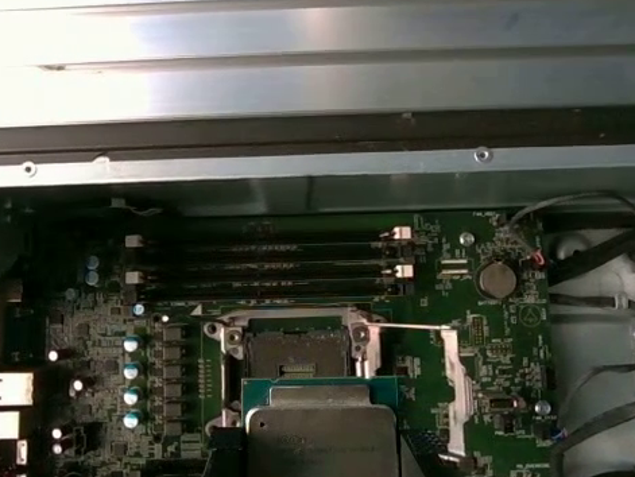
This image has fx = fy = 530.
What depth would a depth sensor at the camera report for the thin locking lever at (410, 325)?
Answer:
About 30.5 cm.
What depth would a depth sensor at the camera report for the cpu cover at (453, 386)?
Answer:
About 29.7 cm.
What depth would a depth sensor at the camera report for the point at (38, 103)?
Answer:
About 32.7 cm.
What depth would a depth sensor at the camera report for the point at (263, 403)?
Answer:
About 14.8 cm.
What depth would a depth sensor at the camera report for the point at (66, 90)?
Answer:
About 32.8 cm.
